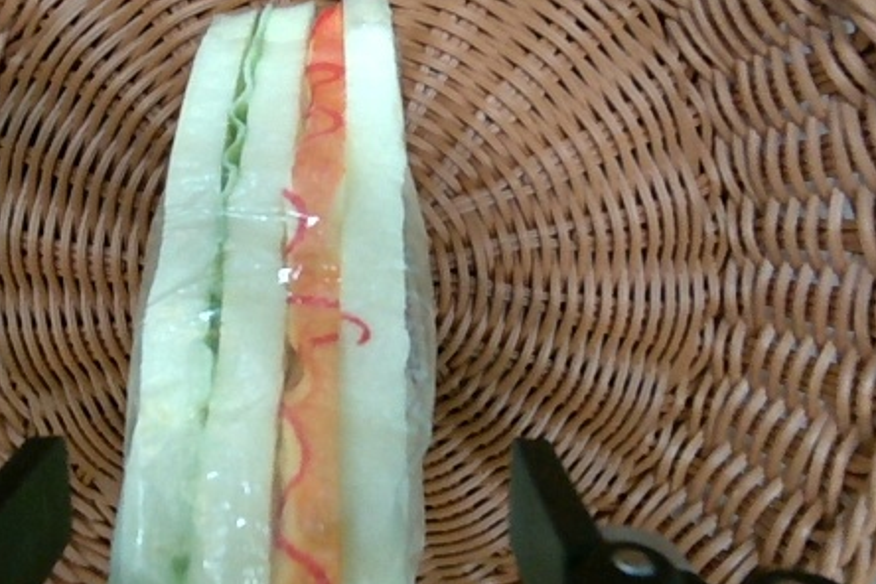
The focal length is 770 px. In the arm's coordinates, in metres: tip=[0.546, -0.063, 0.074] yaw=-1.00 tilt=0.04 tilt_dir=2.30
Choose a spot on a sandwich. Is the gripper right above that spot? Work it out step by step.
Sandwich: at (289, 415)
Spot straight below the gripper: (295, 452)
Error right in the image ≈ 0.002 m
Error up in the image ≈ 0.022 m
Image right, in the arm's axes = (cos(yaw), sin(yaw)) = (cos(-1.00), sin(-1.00)) = (0.540, -0.841)
Image up, in the arm's axes = (-sin(yaw), cos(yaw)) = (0.841, 0.540)
Move = error right · image right + error up · image up = 0.002 · (0.540, -0.841) + 0.022 · (0.841, 0.540) = (0.020, 0.010) m
Goal = tip + move = (0.546, -0.063) + (0.020, 0.010) = (0.566, -0.053) m
Length of the move = √(0.020² + 0.010²) = 0.022 m
Lined up (within 0.02 m)? 0.022 ≥ 0.02, so no
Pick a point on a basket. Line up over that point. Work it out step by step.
Basket: at (663, 119)
Spot straight below the gripper: (295, 452)
Error right in the image ≈ 0.094 m
Error up in the image ≈ 0.067 m
Image right, in the arm's axes = (cos(yaw), sin(yaw)) = (cos(-1.00), sin(-1.00)) = (0.540, -0.841)
Image up, in the arm's axes = (-sin(yaw), cos(yaw)) = (0.841, 0.540)
Move = error right · image right + error up · image up = 0.094 · (0.540, -0.841) + 0.067 · (0.841, 0.540) = (0.107, -0.043) m
Goal = tip + move = (0.546, -0.063) + (0.107, -0.043) = (0.653, -0.106) m
Length of the move = √(0.107² + (-0.043)²) = 0.115 m
Lined up to begin with (within 0.02 m)? 0.115 ≥ 0.02, so no
